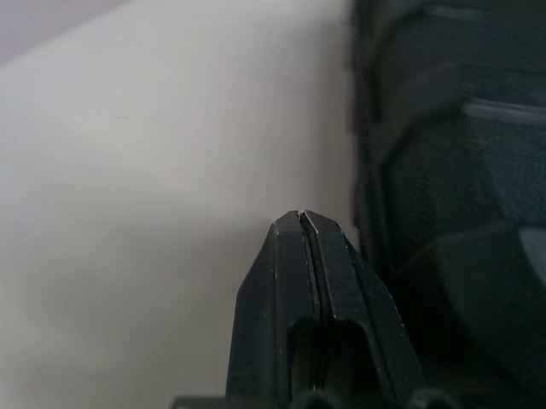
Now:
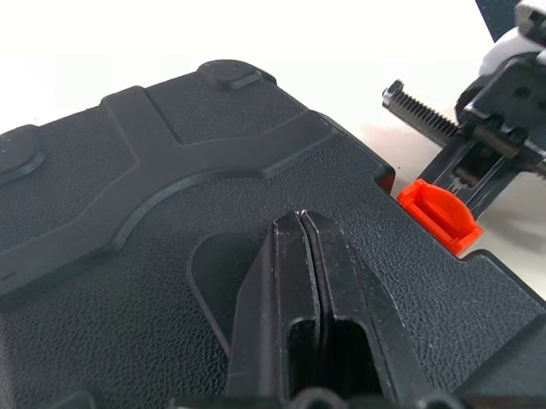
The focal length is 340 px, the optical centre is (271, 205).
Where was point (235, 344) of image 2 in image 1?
on the gripper
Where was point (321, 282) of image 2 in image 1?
on the gripper
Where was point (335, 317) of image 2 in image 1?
on the gripper
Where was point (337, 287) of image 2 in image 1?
on the gripper
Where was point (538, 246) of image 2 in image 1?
out of view
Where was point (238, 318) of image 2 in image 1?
on the gripper
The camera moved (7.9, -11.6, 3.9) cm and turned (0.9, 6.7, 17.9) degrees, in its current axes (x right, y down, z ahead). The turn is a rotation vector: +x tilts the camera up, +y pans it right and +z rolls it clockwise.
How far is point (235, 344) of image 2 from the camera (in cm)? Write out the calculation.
In image 1: it moves with the camera, so can't triangulate
Estimated depth ≈ 5.5 cm
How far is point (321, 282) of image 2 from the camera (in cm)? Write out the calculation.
In image 1: it moves with the camera, so can't triangulate
Estimated depth ≈ 6.4 cm
